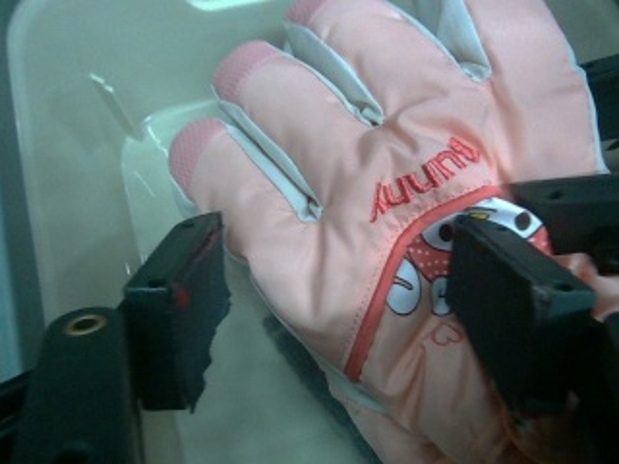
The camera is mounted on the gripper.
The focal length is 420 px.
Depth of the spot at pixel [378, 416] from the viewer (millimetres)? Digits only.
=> 107
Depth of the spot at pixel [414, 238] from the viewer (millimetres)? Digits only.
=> 95
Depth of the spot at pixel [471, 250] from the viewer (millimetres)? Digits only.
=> 82
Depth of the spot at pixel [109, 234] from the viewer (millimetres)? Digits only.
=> 149
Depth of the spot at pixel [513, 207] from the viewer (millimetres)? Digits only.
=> 91
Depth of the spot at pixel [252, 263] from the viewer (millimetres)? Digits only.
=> 96
